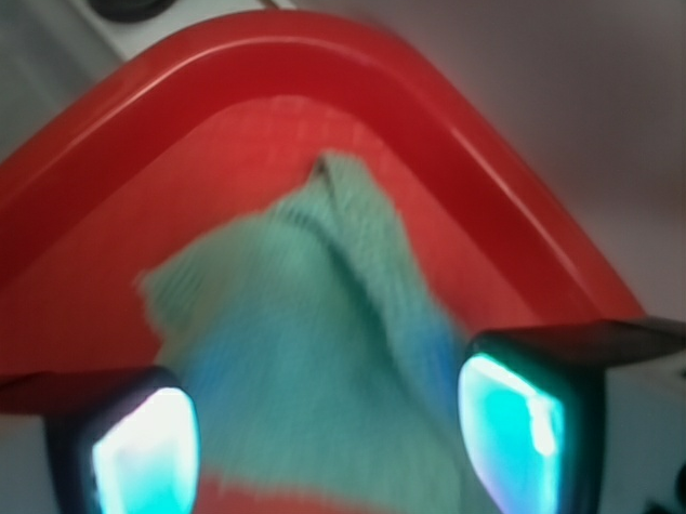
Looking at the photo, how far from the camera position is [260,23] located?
0.305ft

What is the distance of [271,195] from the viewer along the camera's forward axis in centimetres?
9.5

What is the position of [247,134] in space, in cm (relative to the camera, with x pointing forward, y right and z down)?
(9.7, -2.6, -3.4)

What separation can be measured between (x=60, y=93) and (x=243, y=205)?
7.2cm

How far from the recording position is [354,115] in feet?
0.334

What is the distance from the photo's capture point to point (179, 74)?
0.088 meters

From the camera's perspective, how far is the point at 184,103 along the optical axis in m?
0.091

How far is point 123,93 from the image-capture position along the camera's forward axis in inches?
3.29

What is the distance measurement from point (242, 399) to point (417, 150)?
0.260 ft

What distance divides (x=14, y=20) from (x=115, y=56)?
4.3 centimetres

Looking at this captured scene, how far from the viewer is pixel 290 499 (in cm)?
7.9

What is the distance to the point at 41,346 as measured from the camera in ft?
0.261

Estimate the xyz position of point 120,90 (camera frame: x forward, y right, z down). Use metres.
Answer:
(0.083, -0.055, -0.042)

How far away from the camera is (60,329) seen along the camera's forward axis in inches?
3.19

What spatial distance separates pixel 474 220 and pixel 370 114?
0.138 feet

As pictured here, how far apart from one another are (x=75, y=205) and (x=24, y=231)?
1.4 centimetres

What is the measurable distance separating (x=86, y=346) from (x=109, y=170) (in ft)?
0.146

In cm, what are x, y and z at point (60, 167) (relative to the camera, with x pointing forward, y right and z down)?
(7.9, -6.8, -2.2)
